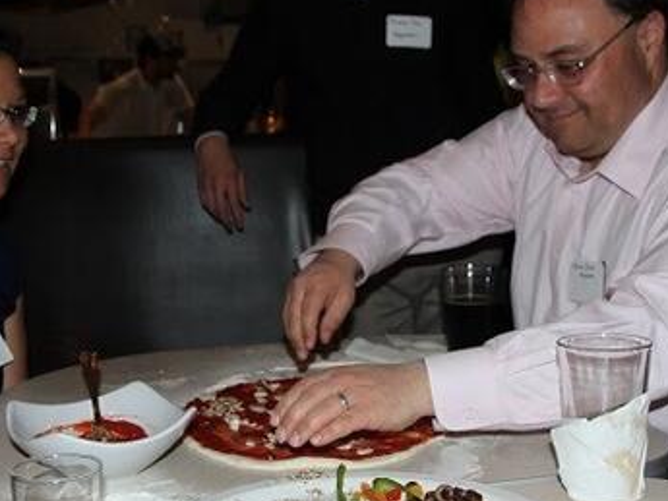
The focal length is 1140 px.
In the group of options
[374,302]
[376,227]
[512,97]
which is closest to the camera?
[376,227]

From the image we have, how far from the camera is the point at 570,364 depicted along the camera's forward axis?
53.4 inches

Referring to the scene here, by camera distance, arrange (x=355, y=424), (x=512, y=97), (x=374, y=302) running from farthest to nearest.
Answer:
1. (x=512, y=97)
2. (x=374, y=302)
3. (x=355, y=424)

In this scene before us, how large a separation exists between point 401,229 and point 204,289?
91 cm

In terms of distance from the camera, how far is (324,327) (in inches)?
81.9

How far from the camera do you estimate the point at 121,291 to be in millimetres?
3188

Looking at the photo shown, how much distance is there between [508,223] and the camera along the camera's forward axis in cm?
265

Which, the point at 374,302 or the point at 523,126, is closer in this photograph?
the point at 523,126

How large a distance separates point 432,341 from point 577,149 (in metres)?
0.53

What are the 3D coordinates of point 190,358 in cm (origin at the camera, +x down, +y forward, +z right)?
(22, 229, -29)

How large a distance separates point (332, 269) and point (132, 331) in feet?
3.92

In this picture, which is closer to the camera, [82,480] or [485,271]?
[82,480]

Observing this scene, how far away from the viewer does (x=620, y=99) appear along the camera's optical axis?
2.00 metres

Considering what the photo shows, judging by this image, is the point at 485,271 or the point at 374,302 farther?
the point at 374,302

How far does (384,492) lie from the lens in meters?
1.29

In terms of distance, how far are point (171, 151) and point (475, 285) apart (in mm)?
1475

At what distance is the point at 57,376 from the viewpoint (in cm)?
220

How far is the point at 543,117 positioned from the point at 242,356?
2.50 feet

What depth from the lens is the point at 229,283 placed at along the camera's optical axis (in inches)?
127

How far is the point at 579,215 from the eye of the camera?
2142 mm

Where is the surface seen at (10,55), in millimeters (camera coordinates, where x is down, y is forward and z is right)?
(-386, 2247, -639)

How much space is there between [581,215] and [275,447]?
837 mm

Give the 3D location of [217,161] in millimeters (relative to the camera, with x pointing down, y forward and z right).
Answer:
(-244, 3119, -318)
